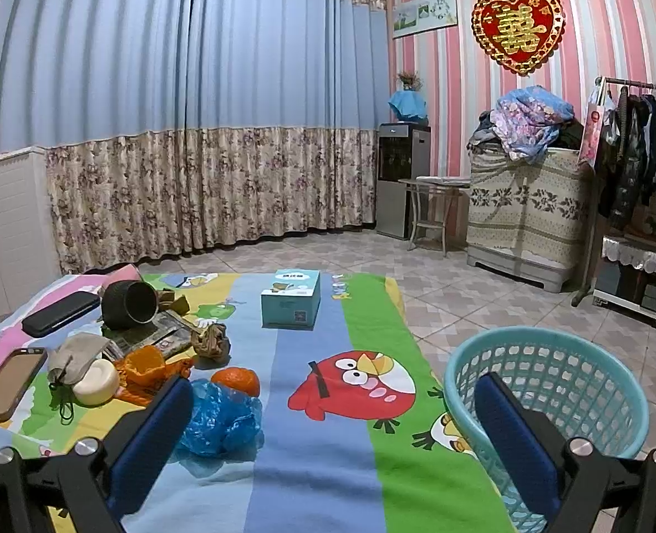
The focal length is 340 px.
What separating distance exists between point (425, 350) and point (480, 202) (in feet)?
4.22

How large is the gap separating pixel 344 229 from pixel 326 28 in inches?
76.44

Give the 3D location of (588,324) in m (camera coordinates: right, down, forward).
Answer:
(1.333, 0.287, 1.358)

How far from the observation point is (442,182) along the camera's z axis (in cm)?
246.7

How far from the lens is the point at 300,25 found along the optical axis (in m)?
2.41

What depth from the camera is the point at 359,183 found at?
3.12m

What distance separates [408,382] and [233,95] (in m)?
2.58

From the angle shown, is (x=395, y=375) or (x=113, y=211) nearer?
(x=395, y=375)

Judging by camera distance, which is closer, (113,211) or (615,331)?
(615,331)

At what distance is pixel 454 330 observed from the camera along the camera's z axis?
1.40 metres

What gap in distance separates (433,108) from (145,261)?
107.99 inches

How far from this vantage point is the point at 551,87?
1.82m

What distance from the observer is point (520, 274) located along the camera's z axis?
6.296 feet

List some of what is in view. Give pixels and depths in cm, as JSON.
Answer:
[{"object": "blue plastic bag", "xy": [220, 419], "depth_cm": 23.3}, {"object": "orange fruit", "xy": [237, 380], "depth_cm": 29.0}, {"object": "teal basket", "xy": [548, 388], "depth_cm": 38.5}]

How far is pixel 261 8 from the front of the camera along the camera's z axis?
85.67 inches

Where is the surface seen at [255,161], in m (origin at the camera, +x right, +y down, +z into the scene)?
(-0.577, -0.834, 2.591)

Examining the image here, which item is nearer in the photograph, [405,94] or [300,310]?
[300,310]

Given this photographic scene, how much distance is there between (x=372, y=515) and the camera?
0.604 feet
